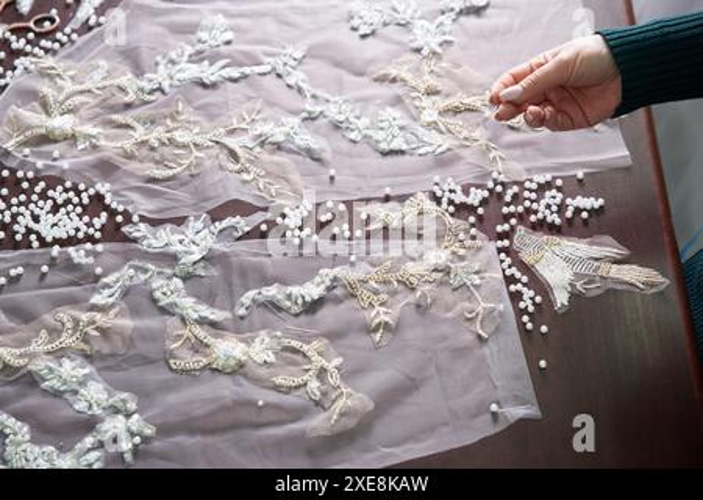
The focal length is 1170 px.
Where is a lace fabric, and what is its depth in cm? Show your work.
Position in the image: (274, 369)
Edges: (171, 332), (372, 405)
Apparent size = sqrt((372 - 171)**2 + (405 - 332)**2) = 214 px
True size ~ 21.1 cm
Depth = focal length * true size / apparent size = 1170 * 21.1 / 214 = 115.4 cm
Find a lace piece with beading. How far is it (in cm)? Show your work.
Position in the image: (397, 278)
Edges: (235, 307), (497, 275)
Apparent size = sqrt((497 - 235)**2 + (307 - 275)**2) = 264 px
True size ~ 26.8 cm
Depth = focal length * true size / apparent size = 1170 * 26.8 / 264 = 118.8 cm
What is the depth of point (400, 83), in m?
1.31
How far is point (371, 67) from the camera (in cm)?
131.8
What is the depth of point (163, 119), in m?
1.28
